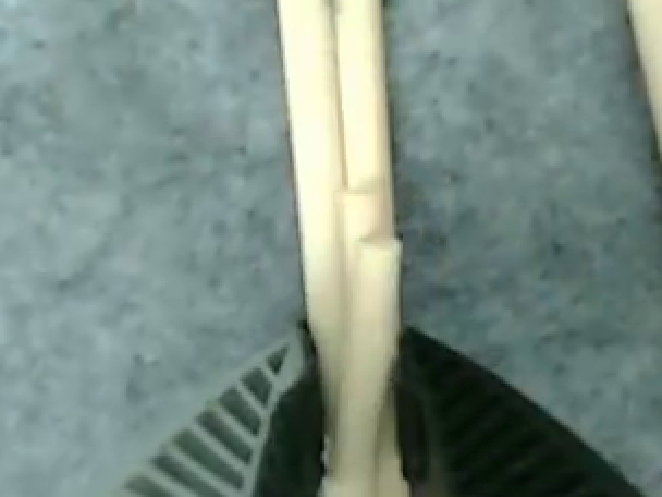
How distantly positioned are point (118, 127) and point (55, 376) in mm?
34

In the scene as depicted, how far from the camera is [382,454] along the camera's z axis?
123 mm

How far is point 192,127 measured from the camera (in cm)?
12.1

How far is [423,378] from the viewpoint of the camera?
11.1 cm

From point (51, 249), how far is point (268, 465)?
1.72 inches

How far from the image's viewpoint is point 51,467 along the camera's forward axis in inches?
5.41

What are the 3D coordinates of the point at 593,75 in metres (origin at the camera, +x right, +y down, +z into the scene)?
(0.032, -0.021, 0.120)

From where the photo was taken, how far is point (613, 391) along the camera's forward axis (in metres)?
0.135

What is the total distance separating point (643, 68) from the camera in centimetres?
11.8

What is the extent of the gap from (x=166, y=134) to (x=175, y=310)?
0.076 ft

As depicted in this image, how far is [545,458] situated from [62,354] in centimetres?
6.6

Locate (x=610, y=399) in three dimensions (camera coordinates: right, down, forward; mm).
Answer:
(39, 21, 136)

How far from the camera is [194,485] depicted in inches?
3.88

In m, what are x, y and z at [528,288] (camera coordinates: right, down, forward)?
(0.026, 0.005, 0.130)

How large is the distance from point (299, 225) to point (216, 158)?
0.043 ft

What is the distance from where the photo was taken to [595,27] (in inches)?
4.63

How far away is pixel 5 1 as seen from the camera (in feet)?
0.383
